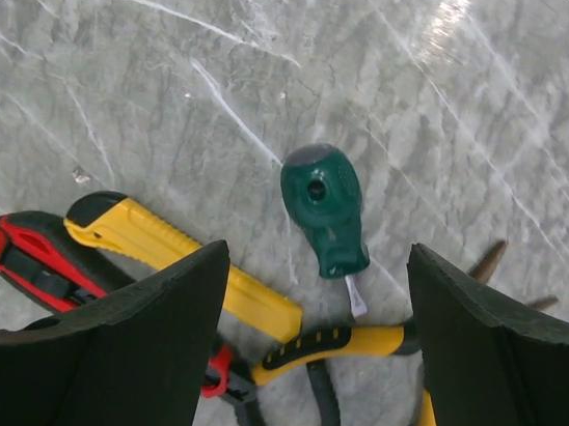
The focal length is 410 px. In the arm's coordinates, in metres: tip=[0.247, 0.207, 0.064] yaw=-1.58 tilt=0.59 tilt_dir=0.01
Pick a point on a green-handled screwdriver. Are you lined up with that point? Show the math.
Green-handled screwdriver: pixel (320, 188)
Where the gripper would land: (318, 228)
Offset right in the picture ≈ 0.001 m
Offset up in the picture ≈ 0.018 m
Picture right, in the arm's axes = (cos(yaw), sin(yaw)) = (cos(-1.58), sin(-1.58)) = (-0.009, -1.000)
Picture up, in the arm's axes = (-sin(yaw), cos(yaw)) = (1.000, -0.009)
Move = offset right * picture right + offset up * picture up = 0.001 * (-0.009, -1.000) + 0.018 * (1.000, -0.009) = (0.018, -0.001) m
Target = tip + move = (0.247, 0.207) + (0.018, -0.001) = (0.265, 0.206) m
Distance to move = sqrt(0.018^2 + (-0.001)^2) = 0.018 m
Lined up (within 0.02 m)? 0.018 < 0.02, so yes
